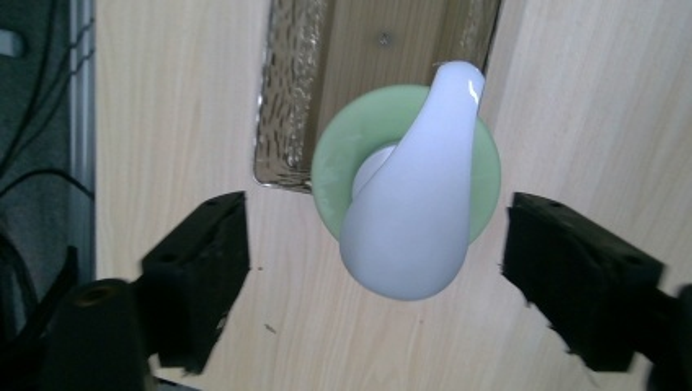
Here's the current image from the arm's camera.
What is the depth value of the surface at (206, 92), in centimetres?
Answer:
approx. 35.0 cm
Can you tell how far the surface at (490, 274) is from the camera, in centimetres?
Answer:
approx. 34.5 cm
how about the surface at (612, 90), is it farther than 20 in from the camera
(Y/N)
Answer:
N
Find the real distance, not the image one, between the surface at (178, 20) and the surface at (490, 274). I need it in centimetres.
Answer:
approx. 39.0 cm
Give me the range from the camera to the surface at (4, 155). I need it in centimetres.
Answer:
approx. 117.1 cm
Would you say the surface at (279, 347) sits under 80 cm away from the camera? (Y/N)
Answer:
Y
